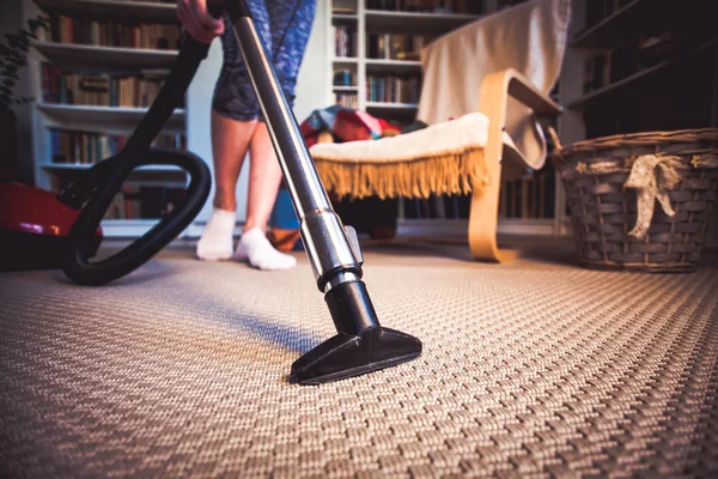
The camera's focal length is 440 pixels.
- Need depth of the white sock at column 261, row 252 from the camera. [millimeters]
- approx. 1215 millimeters
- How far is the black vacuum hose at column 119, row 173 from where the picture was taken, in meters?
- approx. 1.009 meters
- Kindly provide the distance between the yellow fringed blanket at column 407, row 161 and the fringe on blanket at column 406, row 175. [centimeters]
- approx. 4.6 centimeters
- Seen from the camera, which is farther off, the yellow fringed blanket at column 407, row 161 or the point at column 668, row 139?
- the yellow fringed blanket at column 407, row 161
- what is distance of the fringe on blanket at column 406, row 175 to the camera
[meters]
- approx. 1.426 meters
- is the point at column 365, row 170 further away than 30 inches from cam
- yep
